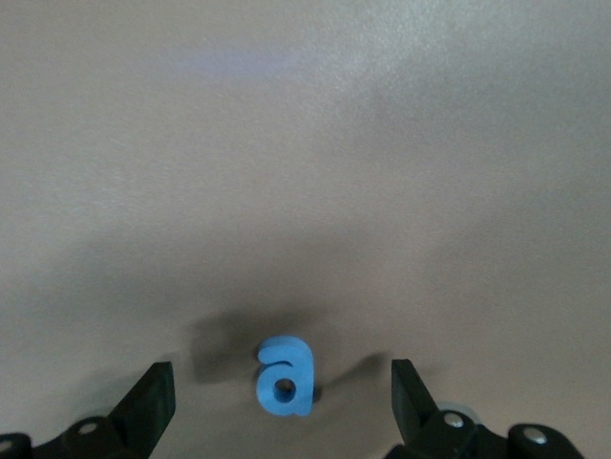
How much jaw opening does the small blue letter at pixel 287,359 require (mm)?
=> Something like 22 mm.
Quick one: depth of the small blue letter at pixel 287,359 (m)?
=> Somewhere near 0.150 m.
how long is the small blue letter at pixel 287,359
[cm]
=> Best guess, 3.4 cm.
